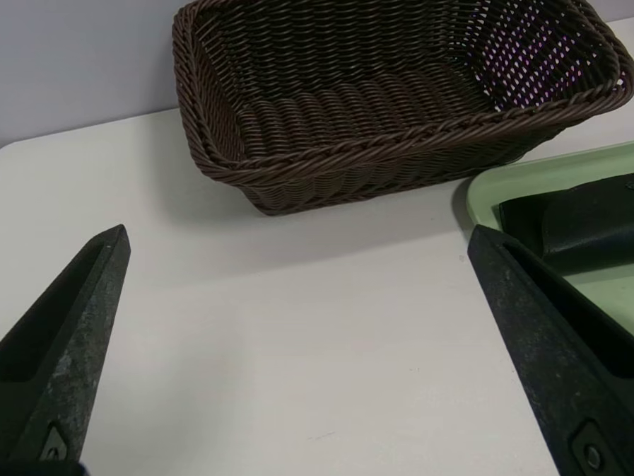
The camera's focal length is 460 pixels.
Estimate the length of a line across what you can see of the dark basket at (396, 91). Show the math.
Physical span ≈ 28.6 cm
Edge pixels: (179, 107), (618, 107)
Span in pixels = 618 - 179 = 439 px
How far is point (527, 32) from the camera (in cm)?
36.5
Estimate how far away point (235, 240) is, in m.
0.38
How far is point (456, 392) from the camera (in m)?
0.30
